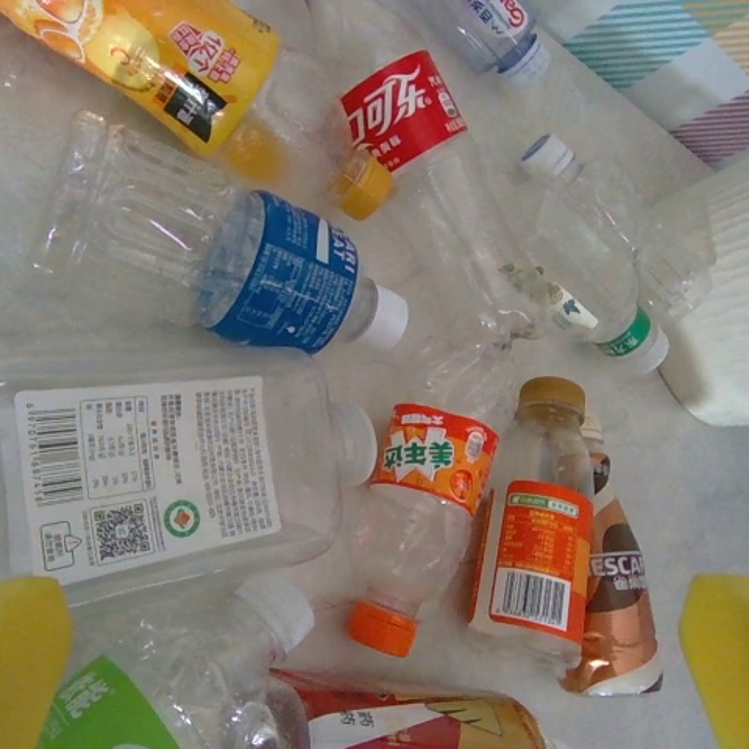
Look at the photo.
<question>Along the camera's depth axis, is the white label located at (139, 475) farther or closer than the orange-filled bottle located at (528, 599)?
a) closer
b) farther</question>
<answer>a) closer</answer>
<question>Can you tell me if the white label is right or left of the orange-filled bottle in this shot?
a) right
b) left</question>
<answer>b) left</answer>
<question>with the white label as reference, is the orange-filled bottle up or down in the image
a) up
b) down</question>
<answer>b) down</answer>
